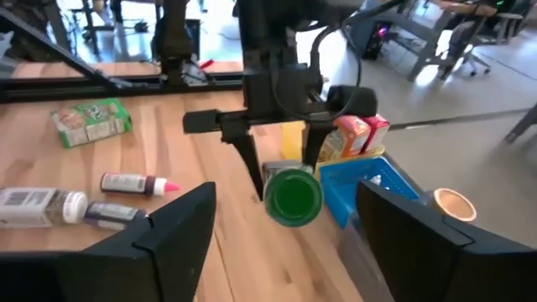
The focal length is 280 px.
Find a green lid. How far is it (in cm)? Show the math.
Position in the image: (294, 197)
Endpoints: (266, 210), (320, 183)
Apparent span = sqrt((320 - 266)**2 + (210 - 183)**2) = 60 px
Physical span ~ 4.5 cm
Distance = focal length * physical span / apparent span = 280 * 4.5 / 60 = 21.0 cm
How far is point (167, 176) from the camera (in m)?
0.496
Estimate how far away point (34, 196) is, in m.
0.376
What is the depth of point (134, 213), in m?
0.394
